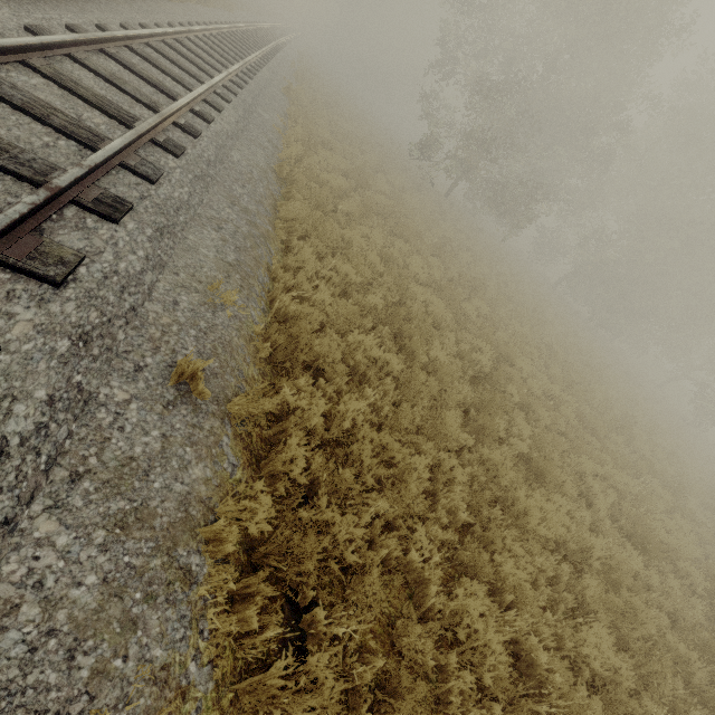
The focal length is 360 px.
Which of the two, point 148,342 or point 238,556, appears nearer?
point 238,556

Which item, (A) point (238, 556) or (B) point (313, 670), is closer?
(B) point (313, 670)

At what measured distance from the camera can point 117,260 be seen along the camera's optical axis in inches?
136

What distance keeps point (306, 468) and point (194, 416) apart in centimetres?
135

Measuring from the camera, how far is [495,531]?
471 cm

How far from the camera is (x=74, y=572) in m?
1.98

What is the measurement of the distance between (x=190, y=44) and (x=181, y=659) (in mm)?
14668

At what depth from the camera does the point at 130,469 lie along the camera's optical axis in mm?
2482

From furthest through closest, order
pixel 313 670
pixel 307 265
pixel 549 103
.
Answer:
pixel 549 103 → pixel 307 265 → pixel 313 670

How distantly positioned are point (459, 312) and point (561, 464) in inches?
185

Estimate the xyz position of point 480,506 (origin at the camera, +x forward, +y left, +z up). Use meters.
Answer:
(5.47, -1.89, -2.28)

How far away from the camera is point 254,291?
4930mm

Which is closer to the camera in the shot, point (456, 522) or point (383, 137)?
point (456, 522)

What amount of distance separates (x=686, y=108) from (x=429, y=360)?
94.7 ft

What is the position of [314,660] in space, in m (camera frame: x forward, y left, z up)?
(2.46, 0.30, -2.09)

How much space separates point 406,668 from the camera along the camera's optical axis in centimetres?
298

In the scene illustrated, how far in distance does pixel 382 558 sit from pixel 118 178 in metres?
5.23

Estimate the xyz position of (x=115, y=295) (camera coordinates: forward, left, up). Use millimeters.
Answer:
(3225, 2182, 559)

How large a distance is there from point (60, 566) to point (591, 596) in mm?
6427

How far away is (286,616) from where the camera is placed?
2973mm

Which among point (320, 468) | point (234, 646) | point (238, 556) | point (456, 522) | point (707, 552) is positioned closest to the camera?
point (234, 646)

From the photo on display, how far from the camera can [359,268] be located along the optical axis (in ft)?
24.4
